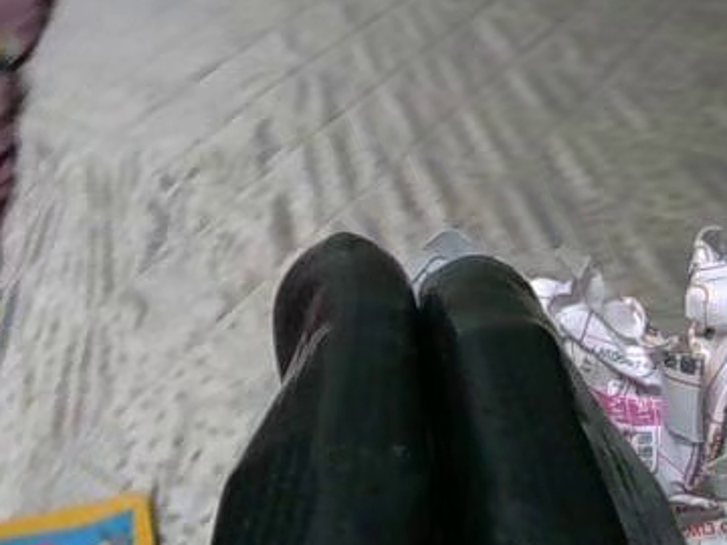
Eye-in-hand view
1. distance camera pixel x=41, y=519
Estimated at 46.3cm.
2. distance camera pixel x=91, y=539
Estimated at 45.4cm.
3. distance camera pixel x=1, y=158
Estimated at 76.1cm.
4. distance camera pixel x=572, y=27
Estimated at 85.6cm.
5. distance camera pixel x=249, y=247
Estimated at 64.1cm.
6. distance camera pixel x=186, y=140
Estimated at 76.7cm.
